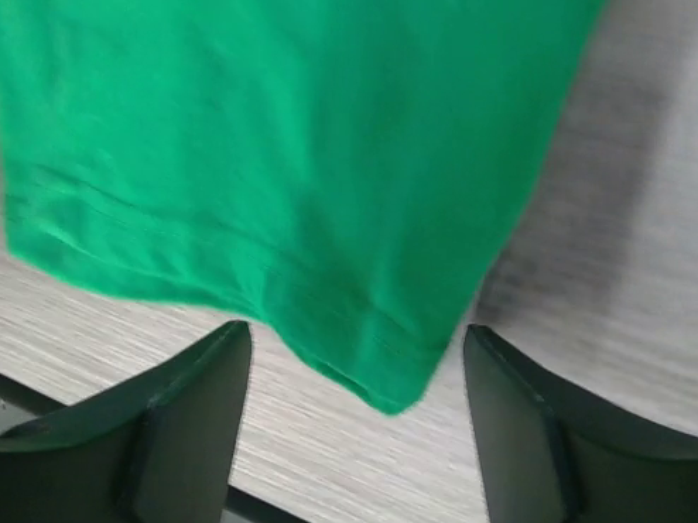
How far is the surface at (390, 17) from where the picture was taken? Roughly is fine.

About 12 cm

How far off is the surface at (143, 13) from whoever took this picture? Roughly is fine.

About 14 cm

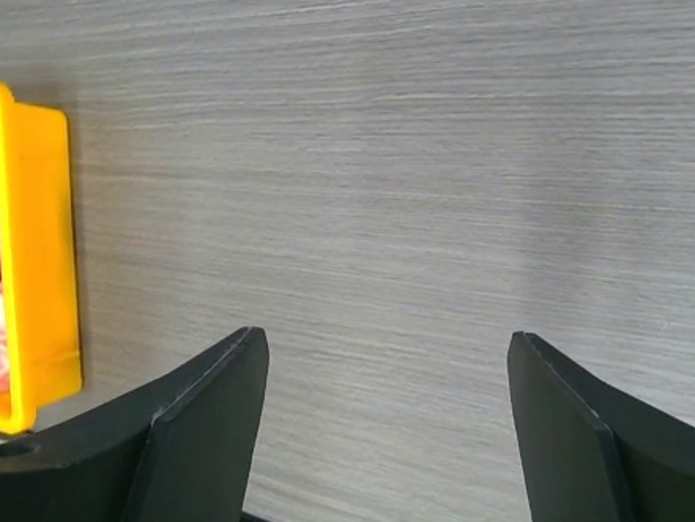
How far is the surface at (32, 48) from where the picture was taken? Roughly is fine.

About 50 cm

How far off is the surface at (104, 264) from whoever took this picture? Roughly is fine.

About 48 cm

